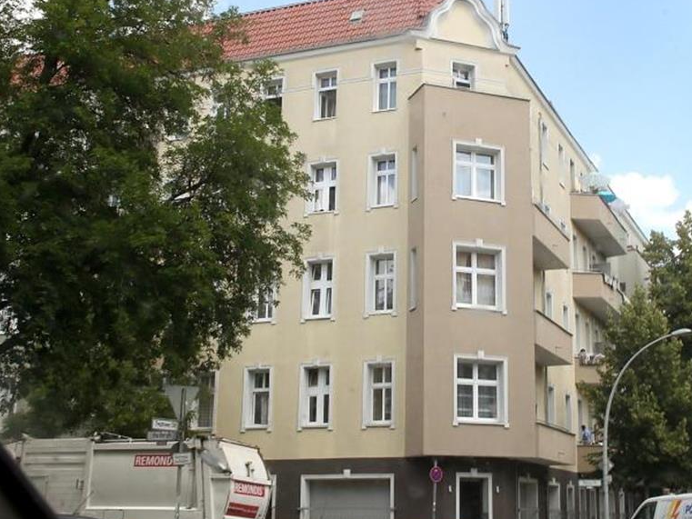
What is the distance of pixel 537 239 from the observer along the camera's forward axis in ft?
110

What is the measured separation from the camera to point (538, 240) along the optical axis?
33.5m

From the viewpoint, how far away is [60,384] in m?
18.2

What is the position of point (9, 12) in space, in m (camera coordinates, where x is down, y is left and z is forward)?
(-3.58, 4.86, 15.80)

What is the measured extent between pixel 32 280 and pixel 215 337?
14.6 ft

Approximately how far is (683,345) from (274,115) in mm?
28085

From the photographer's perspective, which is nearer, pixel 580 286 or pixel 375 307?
pixel 375 307

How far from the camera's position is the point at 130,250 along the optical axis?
15.4 m

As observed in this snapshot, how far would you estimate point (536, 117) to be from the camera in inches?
1519

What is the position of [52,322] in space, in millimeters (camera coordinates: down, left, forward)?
(865, 4051, 15103)

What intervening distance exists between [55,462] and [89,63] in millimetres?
10947

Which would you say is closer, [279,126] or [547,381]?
[279,126]

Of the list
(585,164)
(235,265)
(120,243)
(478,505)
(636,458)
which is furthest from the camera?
(585,164)

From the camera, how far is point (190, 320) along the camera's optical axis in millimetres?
17222

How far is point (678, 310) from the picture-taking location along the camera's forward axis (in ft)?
142

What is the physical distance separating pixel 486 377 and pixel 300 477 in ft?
20.2

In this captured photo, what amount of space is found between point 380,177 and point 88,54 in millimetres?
18451

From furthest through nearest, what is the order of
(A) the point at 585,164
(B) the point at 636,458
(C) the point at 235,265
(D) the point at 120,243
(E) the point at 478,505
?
(A) the point at 585,164, (B) the point at 636,458, (E) the point at 478,505, (C) the point at 235,265, (D) the point at 120,243

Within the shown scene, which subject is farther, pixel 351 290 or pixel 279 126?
pixel 351 290

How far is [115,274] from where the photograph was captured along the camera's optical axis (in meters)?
15.4

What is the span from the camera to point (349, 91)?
34264 mm

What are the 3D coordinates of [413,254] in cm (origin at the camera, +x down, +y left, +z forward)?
(-13, -195, 3164)

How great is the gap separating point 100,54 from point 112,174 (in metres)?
1.70
